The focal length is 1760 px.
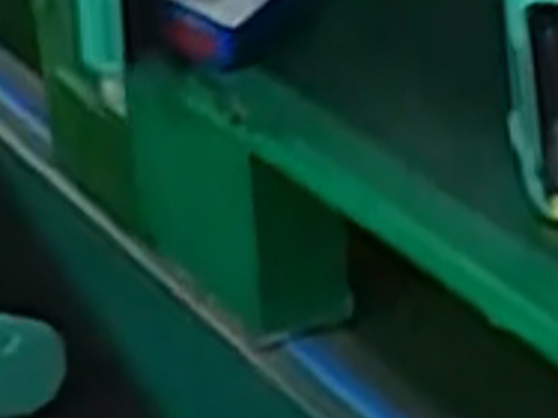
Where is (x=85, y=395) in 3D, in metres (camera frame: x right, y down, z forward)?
(-0.066, 0.063, 0.597)

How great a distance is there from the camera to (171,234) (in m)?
0.675

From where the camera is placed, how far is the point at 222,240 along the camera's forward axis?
2.094ft

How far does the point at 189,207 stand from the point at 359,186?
13.0 centimetres

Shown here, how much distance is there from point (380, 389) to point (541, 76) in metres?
0.198

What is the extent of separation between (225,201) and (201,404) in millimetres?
80

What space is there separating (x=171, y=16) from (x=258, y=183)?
0.069 meters

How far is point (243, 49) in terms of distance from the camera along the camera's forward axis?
61.5 centimetres

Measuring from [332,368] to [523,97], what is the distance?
7.29 inches

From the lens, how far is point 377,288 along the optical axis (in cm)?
64.5

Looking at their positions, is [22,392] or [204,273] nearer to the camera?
[22,392]

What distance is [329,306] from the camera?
640 mm

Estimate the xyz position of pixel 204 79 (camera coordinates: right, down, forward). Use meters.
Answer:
(-0.026, -0.045, 0.617)

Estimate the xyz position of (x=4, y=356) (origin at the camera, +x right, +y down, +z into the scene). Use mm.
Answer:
(-91, 49, 584)

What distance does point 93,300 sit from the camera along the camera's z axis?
2.159 ft

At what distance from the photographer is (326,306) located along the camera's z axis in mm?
639

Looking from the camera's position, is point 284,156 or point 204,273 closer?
point 284,156

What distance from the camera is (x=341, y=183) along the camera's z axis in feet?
1.769

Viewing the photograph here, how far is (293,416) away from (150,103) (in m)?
0.127

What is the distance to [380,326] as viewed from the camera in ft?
2.109

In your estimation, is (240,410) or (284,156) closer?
(284,156)
